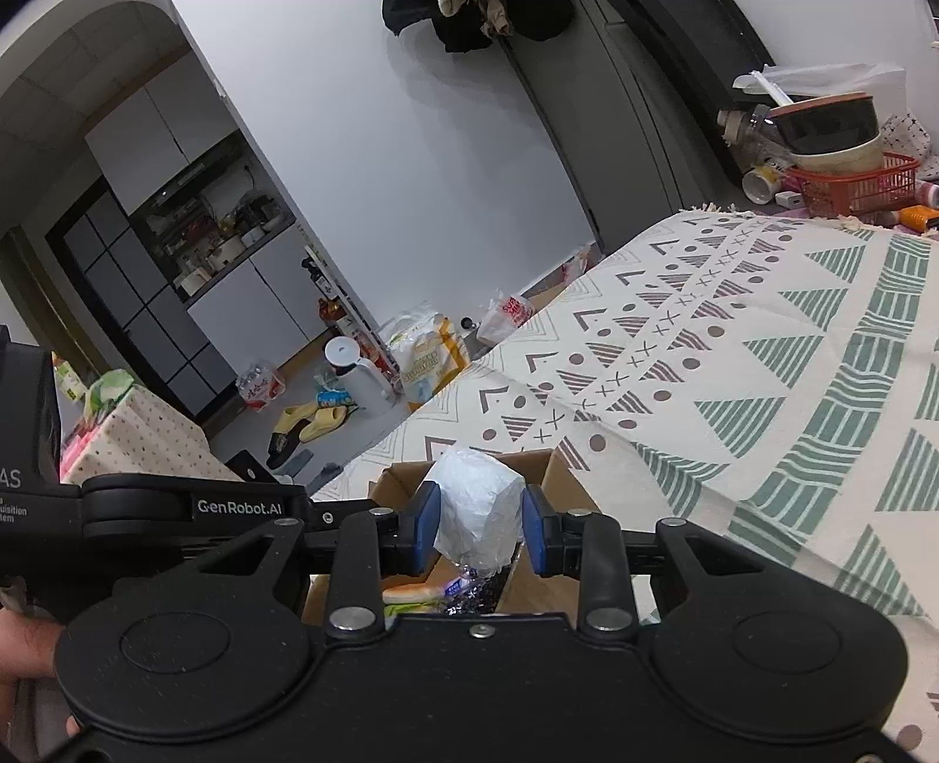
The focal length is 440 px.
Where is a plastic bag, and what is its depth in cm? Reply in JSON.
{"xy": [428, 351], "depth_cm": 131.3}
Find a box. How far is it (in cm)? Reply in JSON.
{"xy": [526, 594], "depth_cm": 19.6}
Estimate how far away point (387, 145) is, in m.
1.23
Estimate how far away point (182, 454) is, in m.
0.72
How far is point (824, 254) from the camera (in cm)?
36.5
